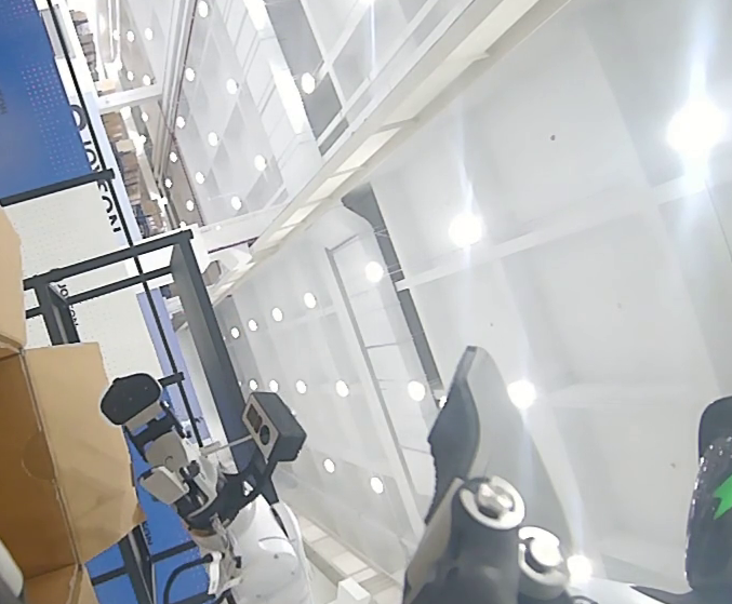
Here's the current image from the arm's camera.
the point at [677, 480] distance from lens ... 524 cm
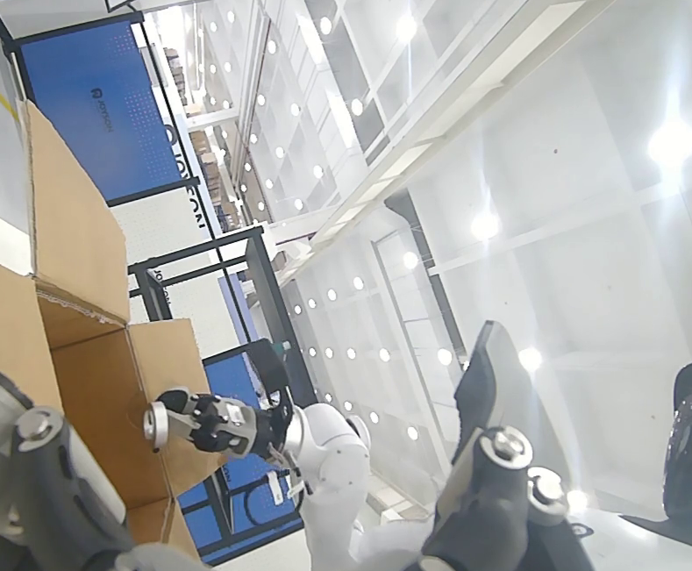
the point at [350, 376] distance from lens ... 734 cm
